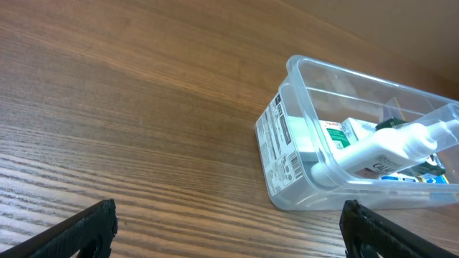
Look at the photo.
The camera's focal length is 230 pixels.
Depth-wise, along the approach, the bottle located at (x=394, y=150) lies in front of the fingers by 9.4 cm.
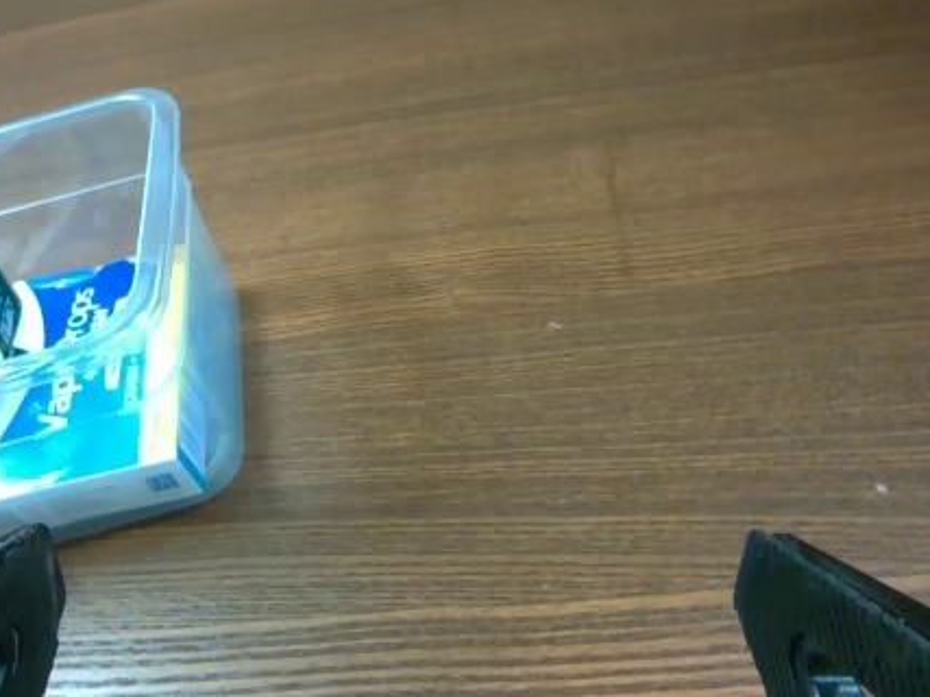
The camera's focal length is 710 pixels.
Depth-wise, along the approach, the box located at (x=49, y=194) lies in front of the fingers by 20.5 cm.
